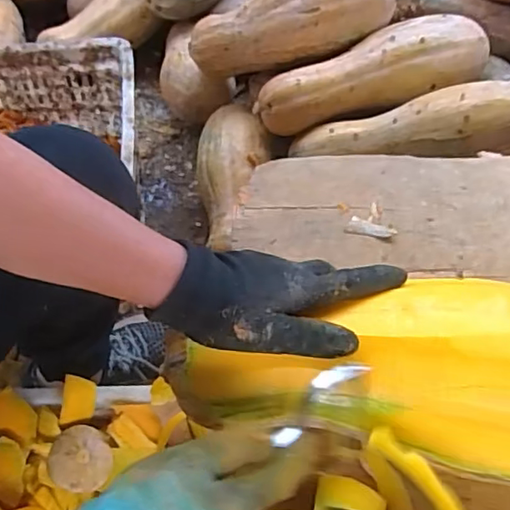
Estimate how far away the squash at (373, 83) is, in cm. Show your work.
Opposite edges: (255, 111), (486, 33)
True span ≈ 36.4 cm
Span in the image = √((486 − 255)² + (111 − 33)²) = 244 px
Focal length ≈ 570 px
Depth = focal length × true span ÷ span in the image = 570 × 36.4 ÷ 244 = 85.0 cm
